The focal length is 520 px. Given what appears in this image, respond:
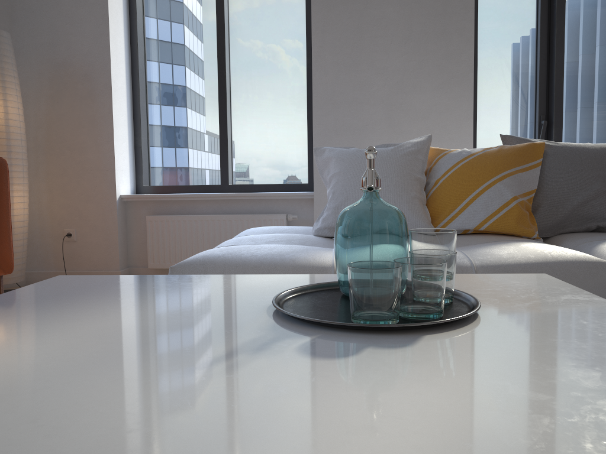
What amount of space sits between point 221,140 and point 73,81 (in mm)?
1019

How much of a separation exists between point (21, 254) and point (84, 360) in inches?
112

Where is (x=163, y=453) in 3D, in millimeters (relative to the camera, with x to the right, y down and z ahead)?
(-104, 168, 391)

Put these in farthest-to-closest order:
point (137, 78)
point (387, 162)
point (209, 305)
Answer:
point (137, 78) → point (387, 162) → point (209, 305)

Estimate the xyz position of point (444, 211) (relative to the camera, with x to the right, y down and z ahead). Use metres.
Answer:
(0.57, -0.06, 2.14)

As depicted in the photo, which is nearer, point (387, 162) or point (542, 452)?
point (542, 452)

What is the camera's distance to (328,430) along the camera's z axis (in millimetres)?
423

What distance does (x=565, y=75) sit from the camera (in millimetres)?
3654

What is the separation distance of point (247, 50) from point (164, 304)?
3.22 meters

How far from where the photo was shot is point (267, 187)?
3.72 m

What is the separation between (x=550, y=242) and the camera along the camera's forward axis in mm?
2090

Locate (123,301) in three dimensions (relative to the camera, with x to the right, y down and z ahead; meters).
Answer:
(-0.31, 0.13, 0.92)

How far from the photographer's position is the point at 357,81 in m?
3.29

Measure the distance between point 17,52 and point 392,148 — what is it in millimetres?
2653

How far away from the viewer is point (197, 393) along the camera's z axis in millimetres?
503

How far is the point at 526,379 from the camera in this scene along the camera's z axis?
0.53m

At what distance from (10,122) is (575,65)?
3.65 meters

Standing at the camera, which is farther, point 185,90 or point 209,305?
point 185,90

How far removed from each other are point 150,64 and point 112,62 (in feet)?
1.48

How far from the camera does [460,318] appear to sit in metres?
0.74

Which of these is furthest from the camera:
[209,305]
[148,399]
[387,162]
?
[387,162]

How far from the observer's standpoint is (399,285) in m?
0.72

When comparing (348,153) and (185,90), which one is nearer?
(348,153)
